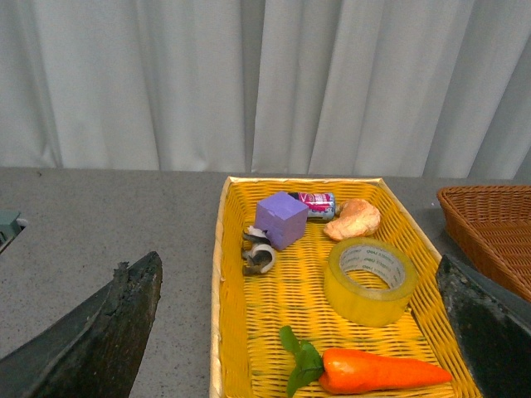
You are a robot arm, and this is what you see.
* **lateral correction for the tape:** right
* **jaw tips to the tape forward along the tool axis:** 19.4 cm
* **the yellow basket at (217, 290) distance from fingertips:** 26.6 cm
